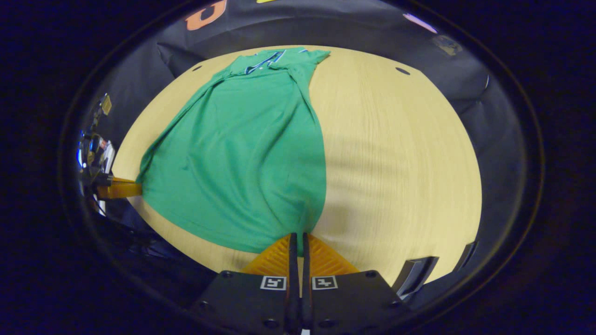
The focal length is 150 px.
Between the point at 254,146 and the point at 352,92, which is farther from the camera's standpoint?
the point at 352,92

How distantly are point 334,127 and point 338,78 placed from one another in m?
0.163

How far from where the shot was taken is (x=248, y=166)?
0.170 metres

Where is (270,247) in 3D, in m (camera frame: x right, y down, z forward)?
(-0.024, 0.075, 0.112)

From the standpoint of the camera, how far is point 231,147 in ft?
0.602

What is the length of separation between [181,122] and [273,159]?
0.761 feet

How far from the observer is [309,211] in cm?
14.7

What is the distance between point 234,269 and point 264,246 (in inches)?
2.32

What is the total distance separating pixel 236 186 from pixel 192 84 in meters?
0.449

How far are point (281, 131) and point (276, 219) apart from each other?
0.122 meters

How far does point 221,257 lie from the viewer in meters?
0.136

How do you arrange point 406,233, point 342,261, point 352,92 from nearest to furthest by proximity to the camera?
1. point 342,261
2. point 406,233
3. point 352,92

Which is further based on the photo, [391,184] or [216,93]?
[216,93]

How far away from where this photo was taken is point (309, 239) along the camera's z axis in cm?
12.7

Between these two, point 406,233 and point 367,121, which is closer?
point 406,233

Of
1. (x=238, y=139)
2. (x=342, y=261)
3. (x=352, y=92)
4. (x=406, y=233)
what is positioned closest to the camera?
(x=342, y=261)

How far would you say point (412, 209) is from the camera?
137mm

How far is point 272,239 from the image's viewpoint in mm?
142

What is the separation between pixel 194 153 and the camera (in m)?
0.184

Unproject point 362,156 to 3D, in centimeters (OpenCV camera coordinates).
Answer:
(7.7, -2.0, 16.8)

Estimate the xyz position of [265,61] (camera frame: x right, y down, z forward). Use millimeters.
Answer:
(-91, -334, 289)

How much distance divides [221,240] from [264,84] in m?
0.299

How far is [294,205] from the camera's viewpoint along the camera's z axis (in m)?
0.151
